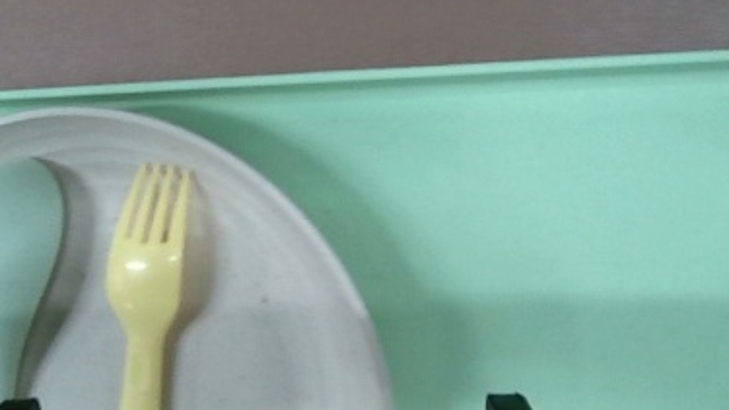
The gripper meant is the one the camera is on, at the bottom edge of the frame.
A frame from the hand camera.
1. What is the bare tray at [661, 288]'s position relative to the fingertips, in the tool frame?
Looks like 4.5 in to the right, 0.3 in up and 2.4 in forward.
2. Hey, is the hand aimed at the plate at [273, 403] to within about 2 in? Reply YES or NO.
YES
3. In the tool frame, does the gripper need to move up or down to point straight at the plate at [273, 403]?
For pointing at the plate at [273, 403], the required vertical shift in the end effector's frame is down.
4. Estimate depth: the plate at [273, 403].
Close to 9.6 in.
